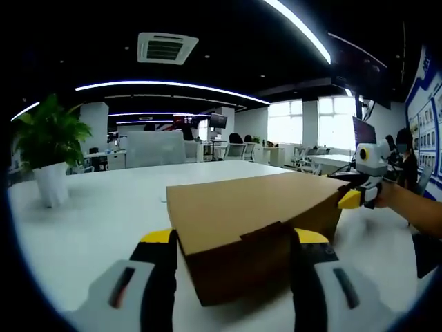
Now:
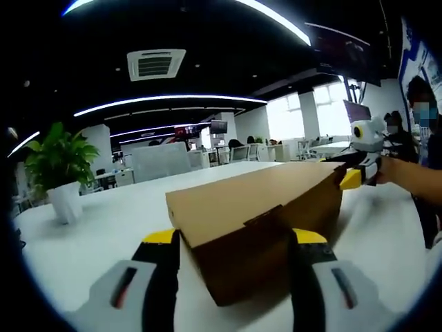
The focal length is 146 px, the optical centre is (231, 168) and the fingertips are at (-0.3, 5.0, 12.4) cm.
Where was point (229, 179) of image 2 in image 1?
[230, 182]
